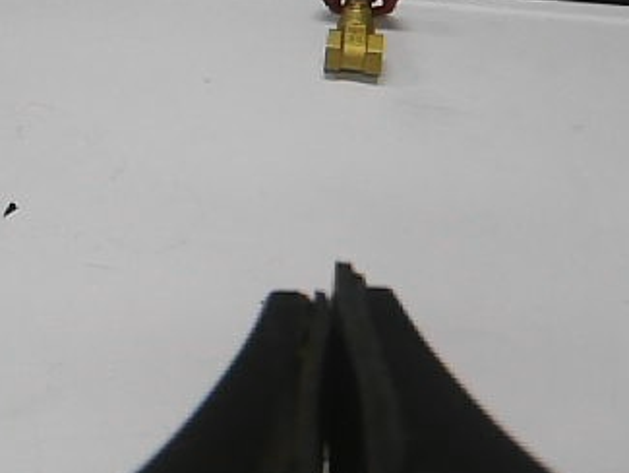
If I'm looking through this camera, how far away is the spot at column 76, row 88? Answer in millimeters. 525
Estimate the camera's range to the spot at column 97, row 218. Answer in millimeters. 459
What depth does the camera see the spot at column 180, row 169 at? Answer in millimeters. 486
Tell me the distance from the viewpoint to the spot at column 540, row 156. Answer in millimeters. 513
